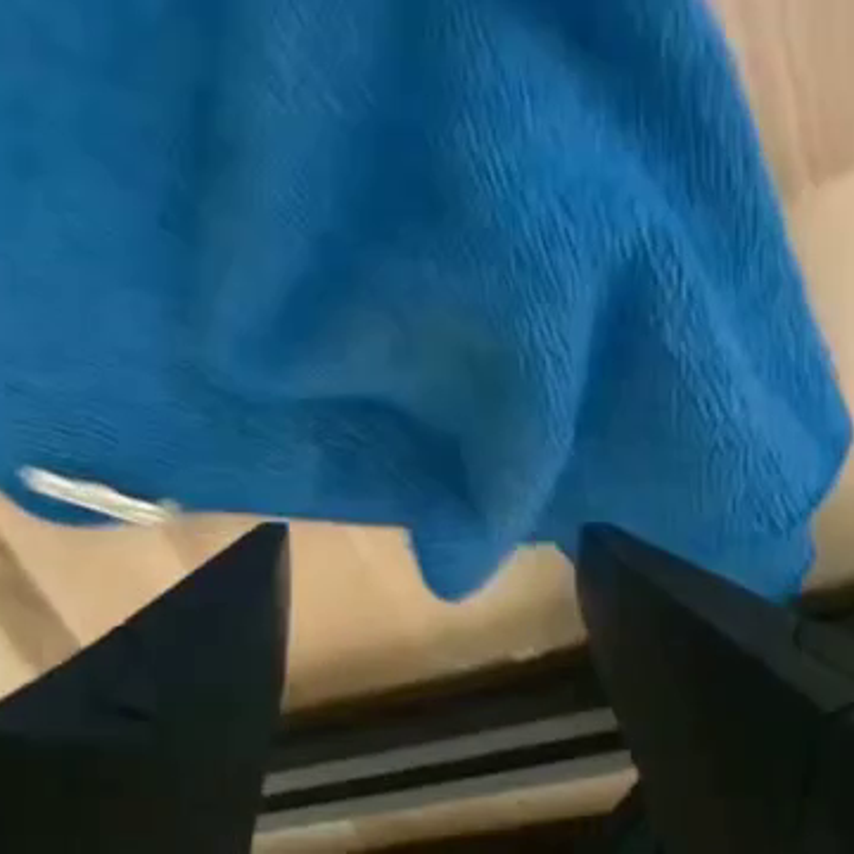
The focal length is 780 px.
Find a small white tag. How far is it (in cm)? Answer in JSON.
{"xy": [96, 501], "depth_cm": 17.9}
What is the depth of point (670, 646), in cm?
8.2
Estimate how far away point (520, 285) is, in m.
0.13
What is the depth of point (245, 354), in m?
0.15
